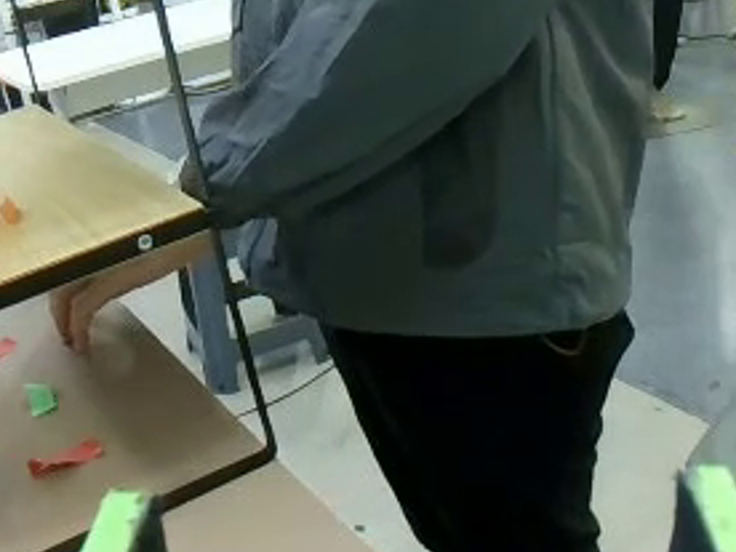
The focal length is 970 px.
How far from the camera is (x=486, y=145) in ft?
1.919

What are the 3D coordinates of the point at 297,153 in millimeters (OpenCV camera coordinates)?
(-37, -63, 494)

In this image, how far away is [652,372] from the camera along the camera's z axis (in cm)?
208.0

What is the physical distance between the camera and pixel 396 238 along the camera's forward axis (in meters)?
0.637

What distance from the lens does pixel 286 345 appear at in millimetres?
2474

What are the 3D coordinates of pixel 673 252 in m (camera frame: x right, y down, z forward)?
(0.846, -0.061, 2.574)

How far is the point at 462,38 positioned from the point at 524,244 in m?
0.174

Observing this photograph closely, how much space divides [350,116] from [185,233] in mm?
104

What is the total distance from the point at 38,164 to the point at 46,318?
0.675 ft

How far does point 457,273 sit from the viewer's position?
2.073 ft

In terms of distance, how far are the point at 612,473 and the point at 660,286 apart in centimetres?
82.1

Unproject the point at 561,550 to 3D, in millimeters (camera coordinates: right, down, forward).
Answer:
(165, 237, 794)

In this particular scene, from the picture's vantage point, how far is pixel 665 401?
1955mm

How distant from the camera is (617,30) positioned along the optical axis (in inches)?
22.63

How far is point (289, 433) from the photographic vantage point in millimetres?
2174

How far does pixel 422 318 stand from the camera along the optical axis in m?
0.658

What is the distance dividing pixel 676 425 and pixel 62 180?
1540 mm
